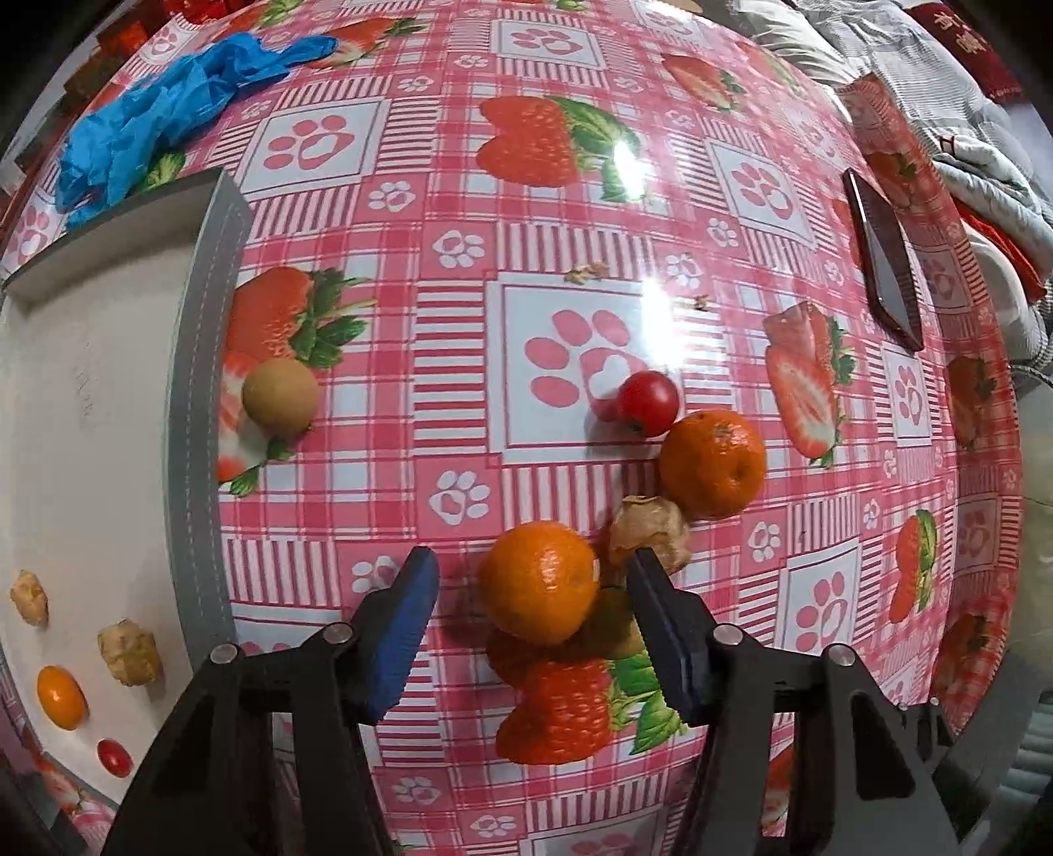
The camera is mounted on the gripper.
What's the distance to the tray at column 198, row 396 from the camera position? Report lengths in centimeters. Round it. The tray at column 198, row 396 lies at roughly 10cm from the camera.
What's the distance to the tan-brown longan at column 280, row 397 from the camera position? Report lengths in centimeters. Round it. The tan-brown longan at column 280, row 397 lies at roughly 11cm from the camera.
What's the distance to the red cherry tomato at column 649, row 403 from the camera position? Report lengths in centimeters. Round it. The red cherry tomato at column 649, row 403 lies at roughly 13cm from the camera.
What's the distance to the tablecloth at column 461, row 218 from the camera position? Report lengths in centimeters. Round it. The tablecloth at column 461, row 218 lies at roughly 15cm from the camera.
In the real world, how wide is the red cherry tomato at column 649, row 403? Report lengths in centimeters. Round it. Edge to edge, the red cherry tomato at column 649, row 403 spans 2cm.
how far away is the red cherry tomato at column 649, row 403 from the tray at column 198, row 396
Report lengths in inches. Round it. The 3D distance between the tray at column 198, row 396 and the red cherry tomato at column 649, row 403 comes to 6in.
